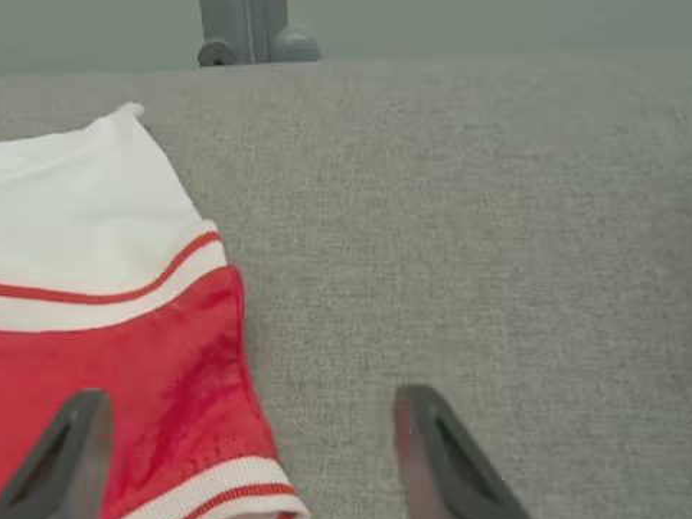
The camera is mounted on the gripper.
Operator: camera distance: pixel <557, 150> less than pixel <557, 437>? Answer yes or no.
Robot: no
Operator: camera to pixel <462, 18> distance pls
No need to be exact. Reply in plain English.
Robot: Maybe 63 centimeters.
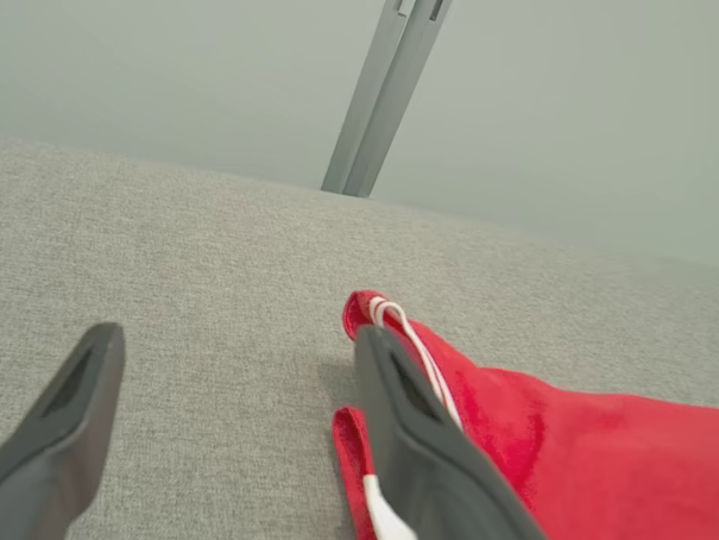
Operator: camera distance: pixel <639, 485> less than pixel <694, 125>? Answer yes or no.
Robot: yes
Operator: camera to pixel <162, 303> distance pls
No need to be exact. Reply in plain English.
Robot: Maybe 26 centimeters.
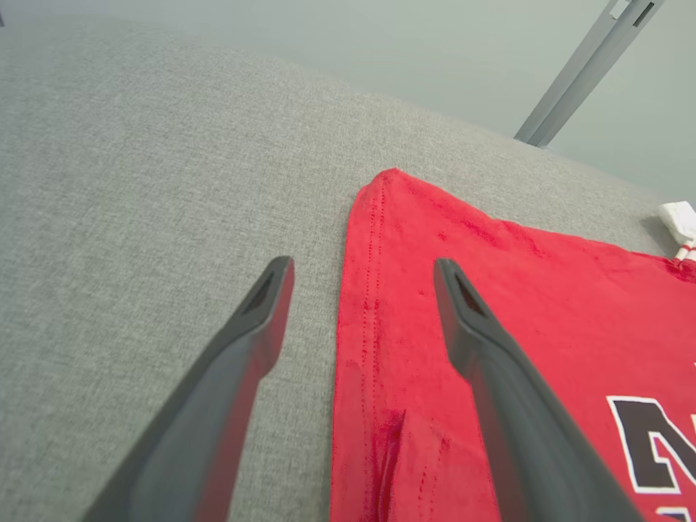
Operator: camera distance: pixel <83, 30> less than pixel <435, 221>? Answer yes or no.
Robot: no
Operator: camera to pixel <494, 84> distance pls
No need to be exact. Reply in plain English.
Robot: Maybe 59 centimeters.
